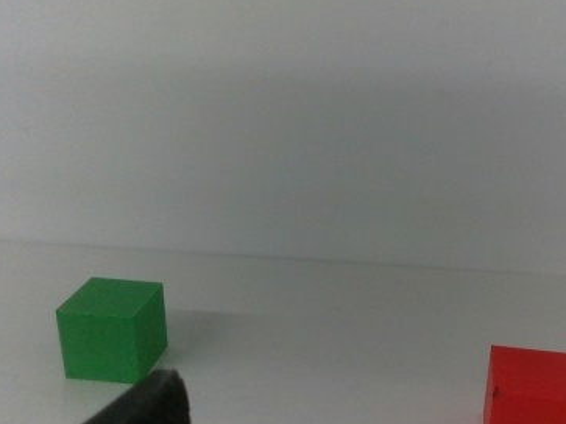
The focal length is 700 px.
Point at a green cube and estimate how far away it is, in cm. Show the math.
Position in the image: (111, 315)
Endpoints: (58, 330), (166, 330)
Size in the image = 166 - 58 = 108 px
Actual size ≈ 7.1 cm
Depth = focal length × actual size / size in the image = 700 × 7.1 / 108 = 46.0 cm
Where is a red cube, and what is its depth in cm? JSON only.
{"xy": [534, 401], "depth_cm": 38.4}
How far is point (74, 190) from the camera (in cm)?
64.1
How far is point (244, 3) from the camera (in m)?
0.569
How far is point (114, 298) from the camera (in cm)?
46.5
